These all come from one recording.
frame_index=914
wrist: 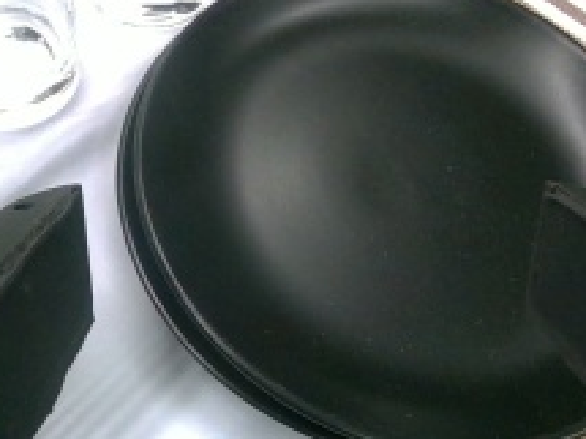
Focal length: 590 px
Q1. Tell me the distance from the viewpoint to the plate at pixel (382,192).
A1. 23.9 centimetres.

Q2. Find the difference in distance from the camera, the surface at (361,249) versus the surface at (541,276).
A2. 12.8 centimetres.

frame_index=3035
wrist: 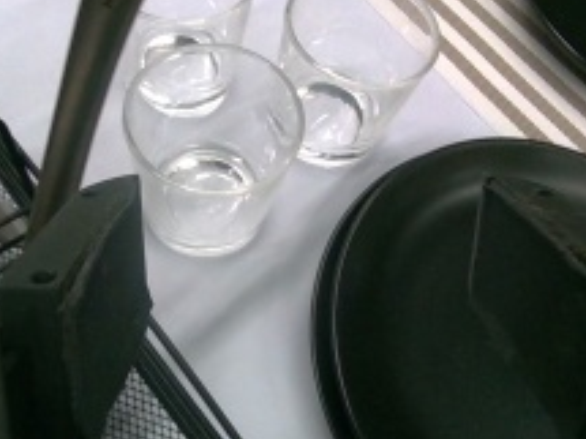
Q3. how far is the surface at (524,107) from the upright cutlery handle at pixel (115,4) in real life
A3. 31.2 centimetres.

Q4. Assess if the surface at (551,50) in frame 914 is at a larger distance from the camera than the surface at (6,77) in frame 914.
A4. Yes.

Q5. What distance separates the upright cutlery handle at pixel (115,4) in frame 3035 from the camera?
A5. 12.7 centimetres.

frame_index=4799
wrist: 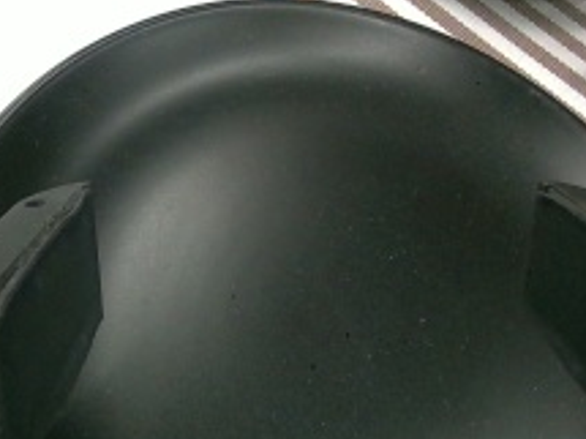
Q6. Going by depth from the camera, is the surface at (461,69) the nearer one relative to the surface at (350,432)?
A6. No.

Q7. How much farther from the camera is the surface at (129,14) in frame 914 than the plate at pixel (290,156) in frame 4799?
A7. 9.0 centimetres.

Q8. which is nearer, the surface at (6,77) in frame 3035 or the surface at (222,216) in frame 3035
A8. The surface at (222,216) in frame 3035.

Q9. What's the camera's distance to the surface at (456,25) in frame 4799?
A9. 26.5 centimetres.

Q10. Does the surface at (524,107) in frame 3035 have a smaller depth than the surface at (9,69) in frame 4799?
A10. No.

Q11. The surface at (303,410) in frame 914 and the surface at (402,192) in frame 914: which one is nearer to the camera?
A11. The surface at (303,410) in frame 914.

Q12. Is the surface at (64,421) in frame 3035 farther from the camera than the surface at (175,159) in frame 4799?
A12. No.

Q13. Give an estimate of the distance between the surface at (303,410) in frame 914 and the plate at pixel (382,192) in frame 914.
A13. 9.7 centimetres.

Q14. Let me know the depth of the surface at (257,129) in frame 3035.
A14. 28.9 centimetres.

